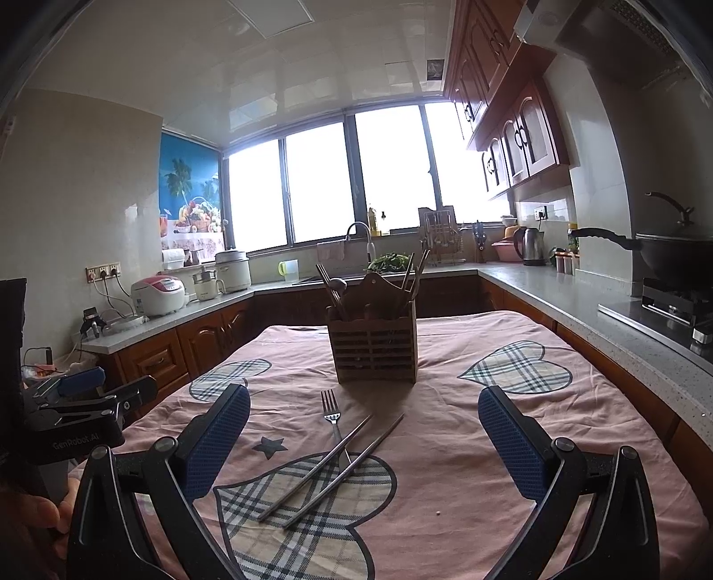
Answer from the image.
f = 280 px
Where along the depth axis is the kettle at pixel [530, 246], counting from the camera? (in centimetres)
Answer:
about 137 cm
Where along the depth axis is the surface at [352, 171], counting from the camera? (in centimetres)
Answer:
about 219 cm
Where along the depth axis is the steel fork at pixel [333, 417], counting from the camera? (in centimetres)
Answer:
about 37 cm
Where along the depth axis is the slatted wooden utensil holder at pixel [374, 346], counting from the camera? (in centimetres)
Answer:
about 46 cm
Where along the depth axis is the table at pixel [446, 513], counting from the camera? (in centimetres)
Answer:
about 19 cm
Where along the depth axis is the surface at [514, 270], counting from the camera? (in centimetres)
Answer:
about 125 cm
